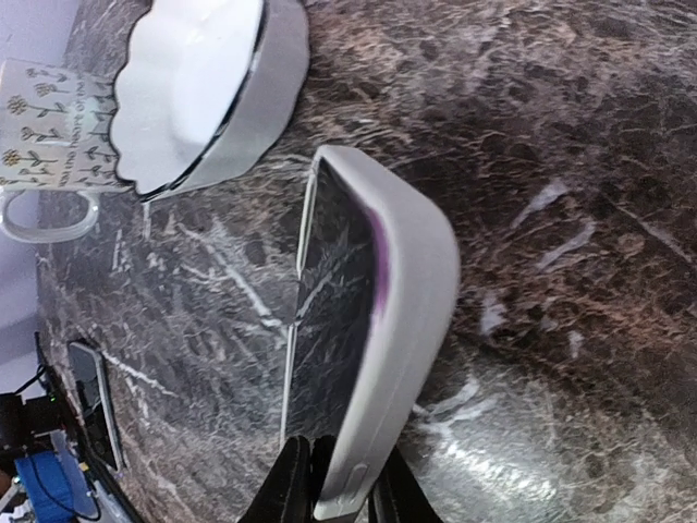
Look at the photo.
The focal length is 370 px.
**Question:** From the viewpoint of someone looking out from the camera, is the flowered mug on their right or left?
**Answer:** Left

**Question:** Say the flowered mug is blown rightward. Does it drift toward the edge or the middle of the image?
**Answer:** The middle

